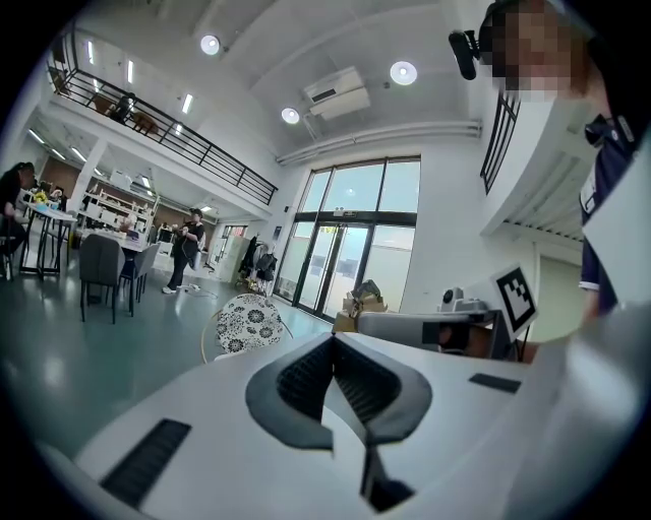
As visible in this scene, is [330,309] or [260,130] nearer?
[330,309]

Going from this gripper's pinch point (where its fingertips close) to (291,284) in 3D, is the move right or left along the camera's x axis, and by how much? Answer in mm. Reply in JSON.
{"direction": "left", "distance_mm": 970}

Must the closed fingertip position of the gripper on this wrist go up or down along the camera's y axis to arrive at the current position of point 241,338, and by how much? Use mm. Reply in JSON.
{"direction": "down", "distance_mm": 411}

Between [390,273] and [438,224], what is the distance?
51.12 inches

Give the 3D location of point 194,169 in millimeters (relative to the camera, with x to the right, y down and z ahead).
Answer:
(-3258, -2226, 2739)

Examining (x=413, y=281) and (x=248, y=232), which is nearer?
(x=413, y=281)

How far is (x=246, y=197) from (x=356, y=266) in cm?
370.3

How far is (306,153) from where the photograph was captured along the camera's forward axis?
4237 mm

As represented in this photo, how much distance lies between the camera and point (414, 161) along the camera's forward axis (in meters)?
3.079

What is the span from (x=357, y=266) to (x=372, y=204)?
150.0cm

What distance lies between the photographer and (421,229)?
8.190ft

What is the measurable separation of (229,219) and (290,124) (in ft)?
14.662

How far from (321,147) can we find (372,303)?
4410mm

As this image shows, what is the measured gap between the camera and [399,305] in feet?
8.818

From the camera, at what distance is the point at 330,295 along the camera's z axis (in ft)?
11.453

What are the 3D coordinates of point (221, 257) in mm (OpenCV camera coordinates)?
(-4136, -71, 5289)

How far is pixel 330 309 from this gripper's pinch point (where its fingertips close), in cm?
347.4

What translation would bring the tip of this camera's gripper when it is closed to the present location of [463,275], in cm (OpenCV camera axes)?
(217.0, 21.2, 187.1)

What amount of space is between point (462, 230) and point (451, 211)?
394 millimetres

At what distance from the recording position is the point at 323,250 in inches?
150.51

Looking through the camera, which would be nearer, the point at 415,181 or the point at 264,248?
the point at 415,181

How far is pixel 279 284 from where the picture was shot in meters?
4.225

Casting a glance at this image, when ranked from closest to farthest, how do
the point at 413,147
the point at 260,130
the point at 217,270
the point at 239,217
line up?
1. the point at 413,147
2. the point at 260,130
3. the point at 217,270
4. the point at 239,217

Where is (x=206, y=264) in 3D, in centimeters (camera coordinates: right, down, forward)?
(-525.3, 23.2, 569.6)

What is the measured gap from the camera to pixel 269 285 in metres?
3.947

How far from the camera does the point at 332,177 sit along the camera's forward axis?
418.6cm

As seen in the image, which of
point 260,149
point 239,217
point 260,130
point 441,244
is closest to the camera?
point 441,244
